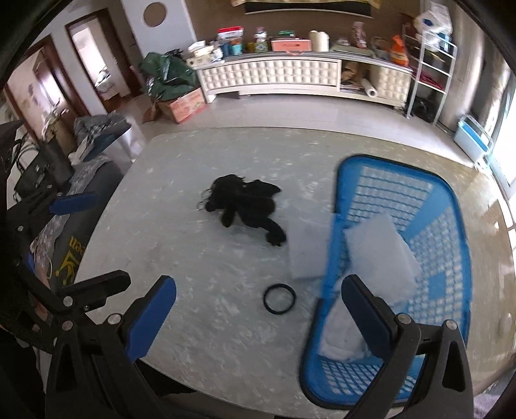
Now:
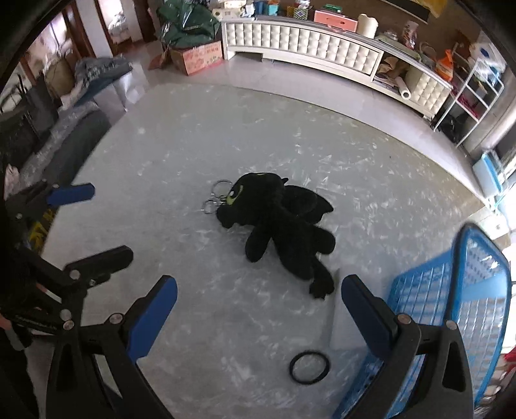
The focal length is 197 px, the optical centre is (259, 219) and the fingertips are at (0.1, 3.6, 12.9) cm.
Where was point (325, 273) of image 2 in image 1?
[277, 227]
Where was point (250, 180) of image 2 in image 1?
[221, 181]
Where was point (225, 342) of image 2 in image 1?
[216, 288]
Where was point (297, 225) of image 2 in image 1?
[250, 199]
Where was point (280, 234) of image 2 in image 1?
[242, 207]
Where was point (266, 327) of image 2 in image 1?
[244, 273]
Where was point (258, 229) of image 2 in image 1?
[227, 209]
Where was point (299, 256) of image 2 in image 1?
[256, 219]
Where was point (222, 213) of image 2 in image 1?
[208, 206]
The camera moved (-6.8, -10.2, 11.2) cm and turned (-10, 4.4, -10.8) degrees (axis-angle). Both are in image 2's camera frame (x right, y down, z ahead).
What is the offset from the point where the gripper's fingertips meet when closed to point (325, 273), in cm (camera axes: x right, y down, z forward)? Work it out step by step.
In image 1: (277, 227)
Lens distortion: small
Without the rotation = (277, 227) rotated by (10, -4.4, 10.8) degrees = (263, 195)
Parallax in y = 195 − 273 = -78 px
Pixels from centre = 195 − 219 = -24 px
Depth = (focal length × move down − pixels from centre × move ahead) ÷ parallax = (197 × (-10.2) − (-24) × 11.2) ÷ (-78) = (-2009.4 − (-268.8)) ÷ (-78) = -1740.6 ÷ (-78) = 22.3 cm
Right of the camera ≈ 8.0 cm
Down from the camera ≈ 6.5 cm
From the fingertips = (right, down, depth) − fingertips = (8.0, 6.5, 22.3) − (0.1, 3.6, 12.9) = (7.9, 2.9, 9.4) cm
Would the fingertips close on that exact spot? no
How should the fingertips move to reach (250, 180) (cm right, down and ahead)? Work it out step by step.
In image 1: (221, 181)
Lens distortion: small
Without the rotation = (221, 181) rotated by (10, -4.4, 10.8) degrees = (214, 134)
Parallax in y = 134 − 180 = -46 px
Pixels from centre = 134 − 219 = -85 px
Depth = (focal length × move down − pixels from centre × move ahead) ÷ parallax = (197 × (-10.2) − (-85) × 11.2) ÷ (-46) = (-2009.4 − (-952)) ÷ (-46) = -1057.4 ÷ (-46) = 23.0 cm
Right of the camera ≈ -1.1 cm
Down from the camera ≈ -4.7 cm
From the fingertips = (right, down, depth) − fingertips = (-1.1, -4.7, 23.0) − (0.1, 3.6, 12.9) = (-1.2, -8.3, 10.1) cm
Would the fingertips close on that exact spot? no
